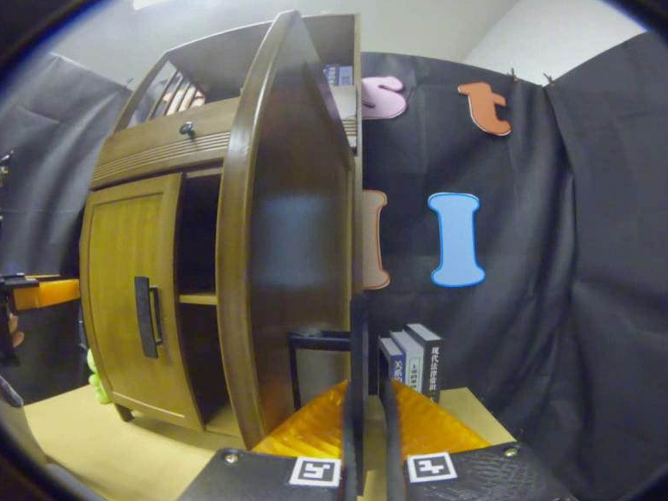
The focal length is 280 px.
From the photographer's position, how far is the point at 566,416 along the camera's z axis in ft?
1.667

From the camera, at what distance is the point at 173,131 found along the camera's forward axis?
38.6 centimetres

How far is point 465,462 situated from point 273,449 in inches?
2.54

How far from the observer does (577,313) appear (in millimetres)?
582

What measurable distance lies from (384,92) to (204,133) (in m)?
0.661

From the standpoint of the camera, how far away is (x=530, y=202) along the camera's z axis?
2.218ft

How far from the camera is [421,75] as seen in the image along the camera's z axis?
0.770 metres

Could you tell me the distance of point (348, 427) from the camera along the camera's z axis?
85mm

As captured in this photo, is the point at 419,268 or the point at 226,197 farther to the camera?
the point at 419,268

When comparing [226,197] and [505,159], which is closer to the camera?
[226,197]

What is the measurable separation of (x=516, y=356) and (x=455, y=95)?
3.298ft

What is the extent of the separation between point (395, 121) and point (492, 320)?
0.743m

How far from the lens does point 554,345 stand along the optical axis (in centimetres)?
63.5

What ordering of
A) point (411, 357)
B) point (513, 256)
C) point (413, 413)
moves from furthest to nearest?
point (513, 256)
point (411, 357)
point (413, 413)

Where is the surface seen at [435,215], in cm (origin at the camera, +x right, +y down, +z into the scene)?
(28.0, -11.5, 72.7)

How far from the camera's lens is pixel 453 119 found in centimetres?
74.0

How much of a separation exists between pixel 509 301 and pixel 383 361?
446mm

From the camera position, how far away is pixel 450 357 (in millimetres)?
694

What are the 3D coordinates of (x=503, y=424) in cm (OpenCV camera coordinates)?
(58.4, 69.8, 64.9)

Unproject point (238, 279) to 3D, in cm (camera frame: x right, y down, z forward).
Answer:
(-3.9, 1.3, 10.7)

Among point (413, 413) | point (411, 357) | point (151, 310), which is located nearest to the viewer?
point (413, 413)

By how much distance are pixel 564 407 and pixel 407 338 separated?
2.362 feet

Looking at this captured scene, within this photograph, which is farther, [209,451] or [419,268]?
[419,268]
